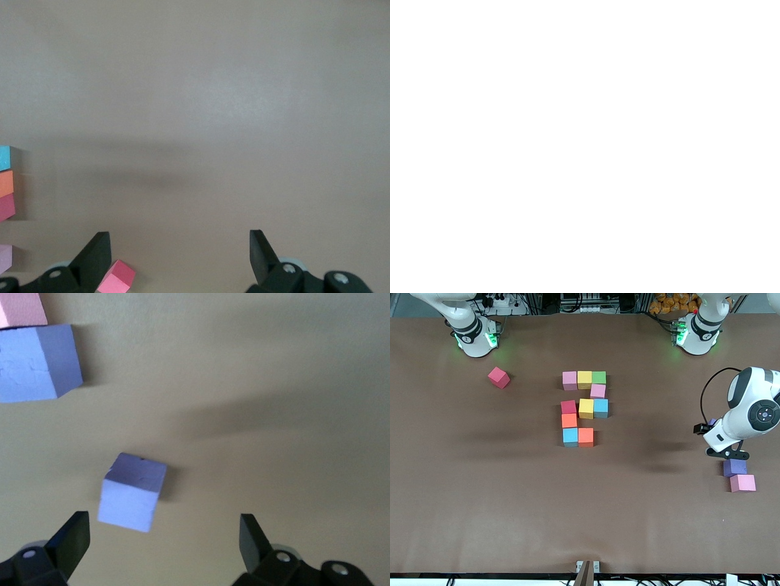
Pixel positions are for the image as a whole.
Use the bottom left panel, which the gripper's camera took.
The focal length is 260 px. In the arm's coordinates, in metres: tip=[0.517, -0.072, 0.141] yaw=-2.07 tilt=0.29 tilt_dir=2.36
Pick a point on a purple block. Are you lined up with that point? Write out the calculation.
Purple block: pixel (133, 490)
Spot straight below the gripper: (182, 437)
Gap right in the image ~ -0.047 m
Gap up in the image ~ -0.038 m
Image right, in the arm's axes = (cos(yaw), sin(yaw)) = (cos(-2.07), sin(-2.07)) = (-0.479, -0.878)
Image up, in the arm's axes = (-sin(yaw), cos(yaw)) = (0.878, -0.479)
Move = gap right * image right + gap up * image up = -0.047 * (-0.479, -0.878) + (-0.038) * (0.878, -0.479) = (-0.011, 0.059) m
New position = tip + move = (0.517, -0.072) + (-0.011, 0.059) = (0.506, -0.013) m
Length of the move = sqrt((-0.011)**2 + 0.059**2) = 0.060 m
Lined up (within 0.02 m)? 0.060 >= 0.02, so no
